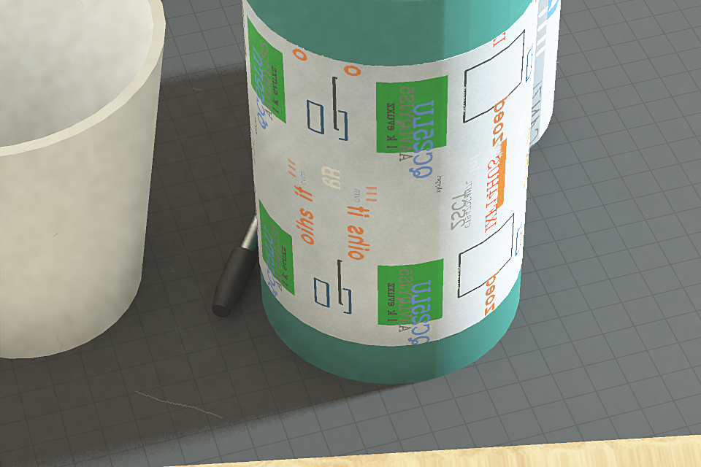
> Which is nearer to the camera, would you say: the point at 548,222 or the point at 492,6?
the point at 492,6
> Depth to the point at 407,363, please.
~54.5 centimetres
> How much distance lies between the point at 548,222 and the point at 578,33, point to point?
~8.0 centimetres
> Depth of the point at 214,114 from the viewer?
~62.2 centimetres
> Need depth of the point at 156,135 from the camera.
~61.6 centimetres
